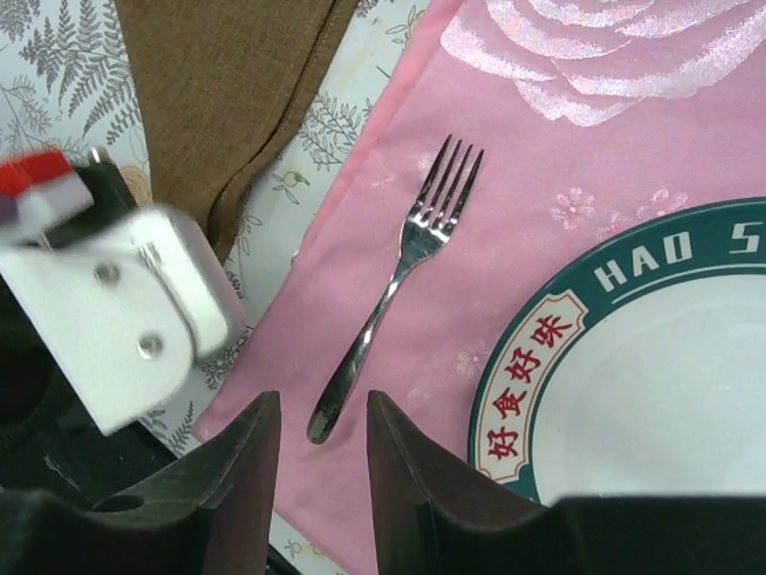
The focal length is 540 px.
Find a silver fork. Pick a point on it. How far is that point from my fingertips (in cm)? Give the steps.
Where the fingertips would meet: pixel (322, 403), depth ≈ 14.9 cm
Silver fork: pixel (428, 228), depth ≈ 25.2 cm
Ahead = object depth - fingertip depth = 25.2 - 14.9 = 10.3 cm
Right of the fingertips ≈ 4.9 cm
Down from the fingertips ≈ -6.8 cm
Straight-line distance = sqrt(ahead^2 + right^2 + down^2) = sqrt(10.3^2 + 4.9^2 + (-6.8)^2) = 13.3 cm
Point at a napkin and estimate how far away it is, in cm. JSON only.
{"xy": [615, 114], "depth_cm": 21.8}
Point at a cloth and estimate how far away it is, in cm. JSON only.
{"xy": [227, 70], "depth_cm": 29.2}
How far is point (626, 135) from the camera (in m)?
0.217
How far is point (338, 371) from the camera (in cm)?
27.3
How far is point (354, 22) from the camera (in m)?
0.263
